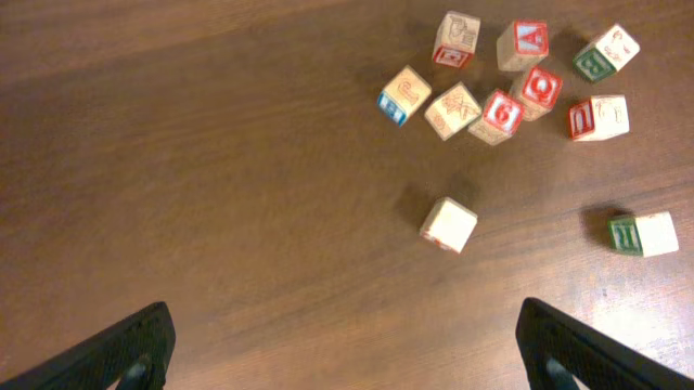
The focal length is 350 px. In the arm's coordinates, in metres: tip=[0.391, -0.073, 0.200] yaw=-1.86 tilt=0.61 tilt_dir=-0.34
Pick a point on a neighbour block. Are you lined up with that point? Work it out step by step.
Neighbour block: at (453, 109)
Going straight down, the gripper lands at: (338, 271)
Gap right in the image: about 0.097 m
Gap up in the image: about 0.137 m
Image right, in the arm's axes = (cos(yaw), sin(yaw)) = (cos(-1.86), sin(-1.86)) = (-0.285, -0.958)
Image up, in the arm's axes = (-sin(yaw), cos(yaw)) = (0.958, -0.285)
Move = gap right * image right + gap up * image up = 0.097 * (-0.285, -0.958) + 0.137 * (0.958, -0.285) = (0.104, -0.132) m
Target = tip + move = (0.391, -0.073) + (0.104, -0.132) = (0.495, -0.205) m
Length of the move = sqrt(0.104^2 + (-0.132)^2) = 0.168 m
Lined up (within 0.02 m)? 0.168 >= 0.02, so no
